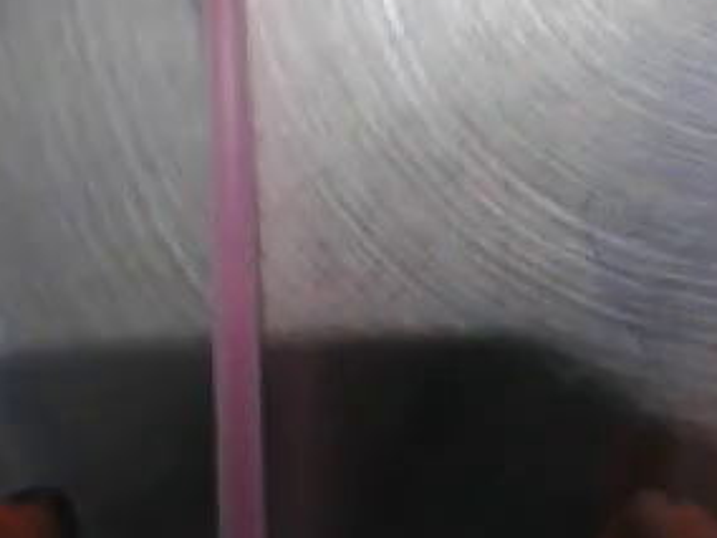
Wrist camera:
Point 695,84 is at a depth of 13 cm.
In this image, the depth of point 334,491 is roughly 15 cm.
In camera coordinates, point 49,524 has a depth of 11 cm.
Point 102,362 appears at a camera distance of 15 cm.
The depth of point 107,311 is 15 cm.
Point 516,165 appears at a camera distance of 14 cm.
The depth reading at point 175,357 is 15 cm.
